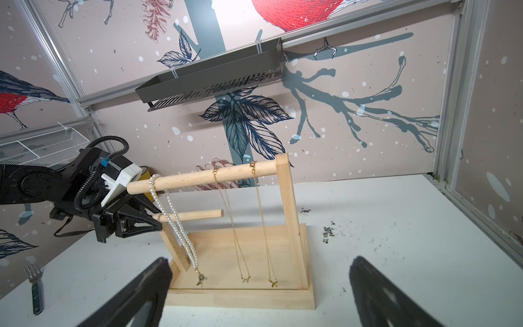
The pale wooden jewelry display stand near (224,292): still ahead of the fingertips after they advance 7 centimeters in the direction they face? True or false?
True
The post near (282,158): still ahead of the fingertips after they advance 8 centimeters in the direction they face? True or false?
True
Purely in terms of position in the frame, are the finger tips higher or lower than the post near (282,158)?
Lower
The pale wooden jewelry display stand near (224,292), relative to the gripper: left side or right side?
left
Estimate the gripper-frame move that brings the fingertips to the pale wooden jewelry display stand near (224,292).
6.7 centimeters to the left, 25.8 centimeters down, 13.6 centimeters forward
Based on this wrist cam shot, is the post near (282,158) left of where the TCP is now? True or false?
False
